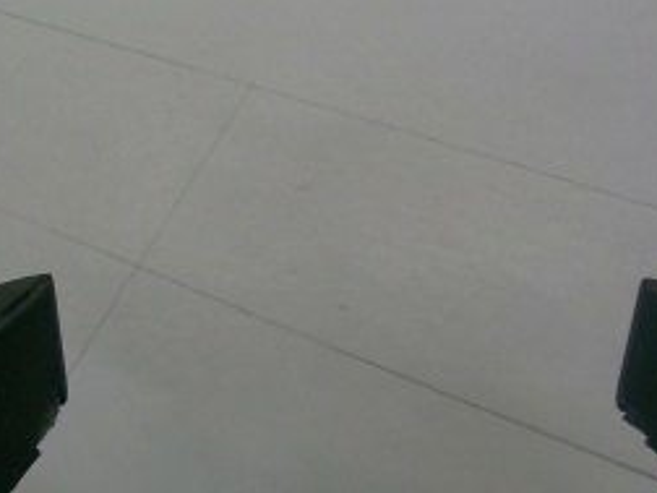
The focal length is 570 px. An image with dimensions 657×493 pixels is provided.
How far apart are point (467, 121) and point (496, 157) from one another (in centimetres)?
2.0

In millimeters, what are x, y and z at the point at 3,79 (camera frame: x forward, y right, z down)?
(243, -144, -74)

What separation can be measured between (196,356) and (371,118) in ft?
0.381

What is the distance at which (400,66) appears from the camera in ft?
0.803

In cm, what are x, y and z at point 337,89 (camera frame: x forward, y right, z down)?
(23.8, 0.3, -6.5)

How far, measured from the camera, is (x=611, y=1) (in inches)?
10.36

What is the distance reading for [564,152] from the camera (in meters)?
0.223

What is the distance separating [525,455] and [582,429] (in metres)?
0.020

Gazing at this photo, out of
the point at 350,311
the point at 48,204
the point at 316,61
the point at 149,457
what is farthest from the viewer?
the point at 316,61

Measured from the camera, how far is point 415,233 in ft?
0.675

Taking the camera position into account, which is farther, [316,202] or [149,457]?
[316,202]

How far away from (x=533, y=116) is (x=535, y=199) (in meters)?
0.039

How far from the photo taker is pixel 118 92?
0.239 m

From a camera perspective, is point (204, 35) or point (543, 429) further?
point (204, 35)

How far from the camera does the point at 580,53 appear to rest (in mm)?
248

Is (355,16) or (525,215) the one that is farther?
(355,16)

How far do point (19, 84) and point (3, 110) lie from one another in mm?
15

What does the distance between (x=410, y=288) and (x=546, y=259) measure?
4.8 centimetres

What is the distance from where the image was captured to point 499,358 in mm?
184

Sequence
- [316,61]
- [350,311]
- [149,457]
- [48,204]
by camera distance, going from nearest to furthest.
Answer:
1. [149,457]
2. [350,311]
3. [48,204]
4. [316,61]

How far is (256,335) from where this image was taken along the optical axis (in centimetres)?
18.7

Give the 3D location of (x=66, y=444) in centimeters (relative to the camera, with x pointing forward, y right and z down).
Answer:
(16.9, -8.2, 6.2)

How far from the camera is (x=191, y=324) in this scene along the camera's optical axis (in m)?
0.189
